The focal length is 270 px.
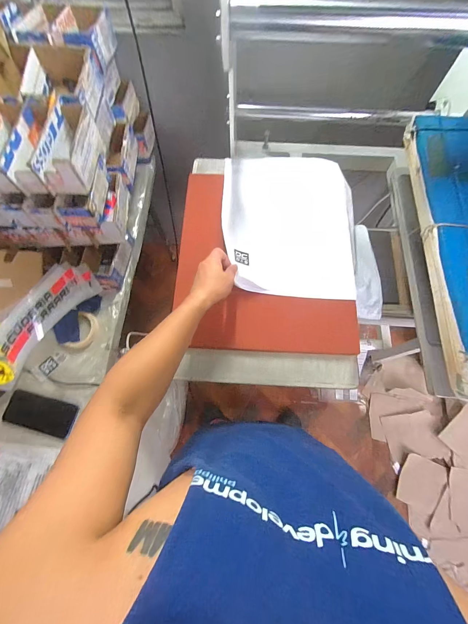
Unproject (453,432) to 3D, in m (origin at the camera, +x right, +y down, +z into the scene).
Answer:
(1.103, 0.605, 1.342)

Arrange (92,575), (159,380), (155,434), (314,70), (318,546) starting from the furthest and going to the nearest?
(155,434), (314,70), (159,380), (318,546), (92,575)

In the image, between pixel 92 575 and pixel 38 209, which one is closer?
pixel 92 575

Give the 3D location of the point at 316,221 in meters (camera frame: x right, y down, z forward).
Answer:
(0.217, -0.238, 0.701)

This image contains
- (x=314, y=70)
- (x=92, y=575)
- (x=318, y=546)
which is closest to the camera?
(x=92, y=575)

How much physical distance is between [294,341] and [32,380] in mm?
683

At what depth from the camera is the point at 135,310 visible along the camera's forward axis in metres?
1.567

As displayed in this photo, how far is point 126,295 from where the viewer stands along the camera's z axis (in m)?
0.782

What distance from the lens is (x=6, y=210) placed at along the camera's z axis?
586mm

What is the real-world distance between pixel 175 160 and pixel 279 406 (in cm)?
122.8

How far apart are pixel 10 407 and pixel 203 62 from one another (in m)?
1.094

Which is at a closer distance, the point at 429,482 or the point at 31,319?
the point at 31,319

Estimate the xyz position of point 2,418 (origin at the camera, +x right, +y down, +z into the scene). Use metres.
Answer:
(-0.573, 0.263, 0.660)

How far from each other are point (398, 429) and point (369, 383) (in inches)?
10.34

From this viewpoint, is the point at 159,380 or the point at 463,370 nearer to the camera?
the point at 159,380

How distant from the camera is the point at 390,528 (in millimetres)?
227

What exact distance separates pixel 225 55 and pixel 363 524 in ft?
2.194

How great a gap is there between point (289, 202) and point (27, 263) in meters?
0.695

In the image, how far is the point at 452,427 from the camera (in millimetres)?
1352

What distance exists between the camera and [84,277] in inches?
27.43

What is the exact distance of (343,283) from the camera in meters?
0.623

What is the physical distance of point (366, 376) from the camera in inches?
57.02

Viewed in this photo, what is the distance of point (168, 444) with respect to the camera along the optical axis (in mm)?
1067
